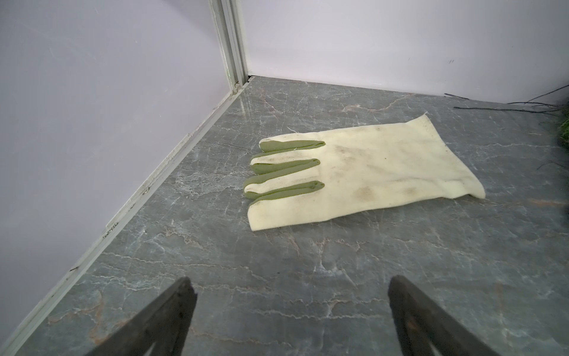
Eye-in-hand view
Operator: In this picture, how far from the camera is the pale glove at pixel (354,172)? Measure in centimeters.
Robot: 23.2 cm.
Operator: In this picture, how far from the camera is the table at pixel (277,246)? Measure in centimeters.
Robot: 18.6 cm.
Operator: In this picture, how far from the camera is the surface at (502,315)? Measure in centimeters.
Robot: 14.7 cm.
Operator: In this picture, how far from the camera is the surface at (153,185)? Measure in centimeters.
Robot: 24.6 cm.
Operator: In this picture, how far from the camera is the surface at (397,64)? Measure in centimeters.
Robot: 35.5 cm.
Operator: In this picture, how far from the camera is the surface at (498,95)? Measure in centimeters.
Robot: 34.4 cm.
